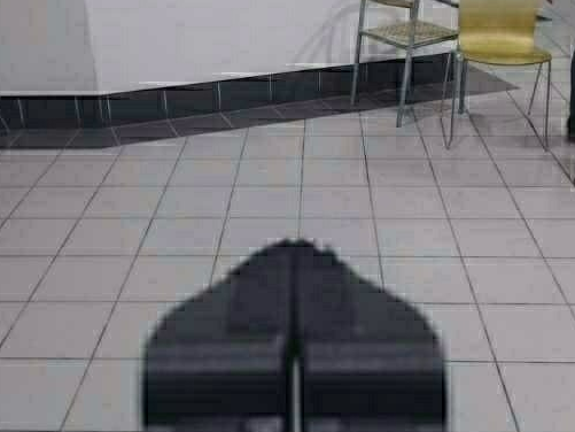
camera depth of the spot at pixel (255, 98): 363.6 centimeters
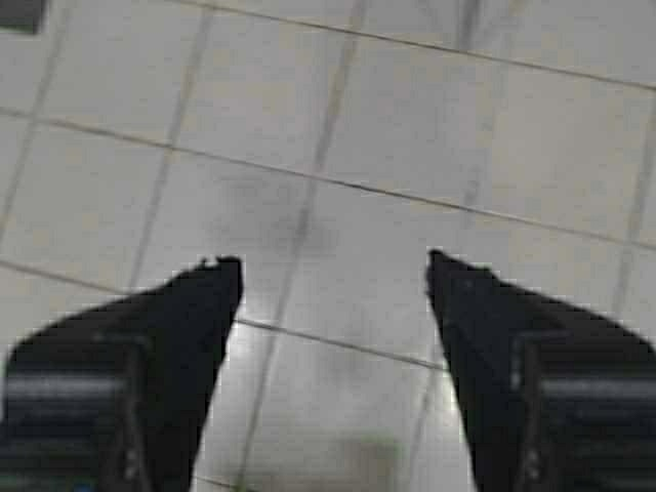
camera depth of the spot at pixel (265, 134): 124.7 centimeters
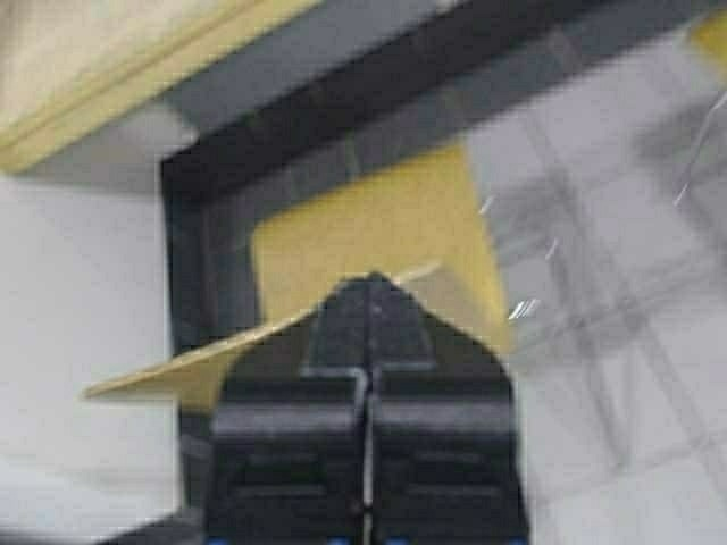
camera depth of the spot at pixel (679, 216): 131.5 centimeters
